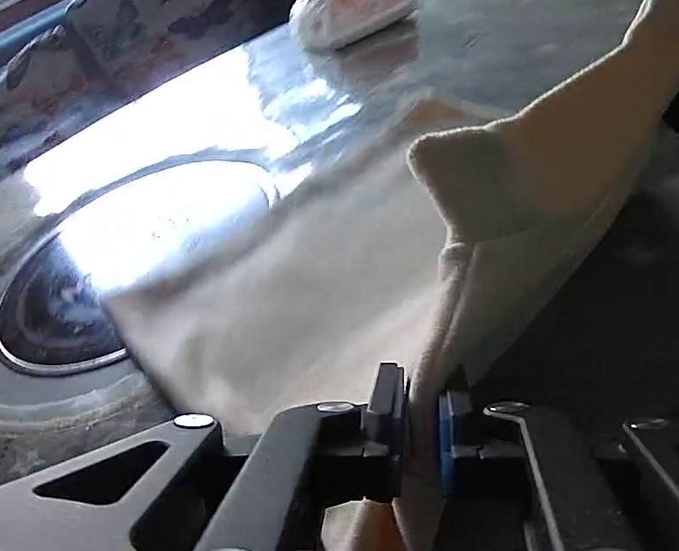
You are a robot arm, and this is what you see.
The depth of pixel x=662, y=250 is 29cm.
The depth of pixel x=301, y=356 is 30cm.
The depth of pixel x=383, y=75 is 59cm.
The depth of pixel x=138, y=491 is 8cm.
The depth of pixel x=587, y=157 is 17cm.
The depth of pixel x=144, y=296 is 39cm.
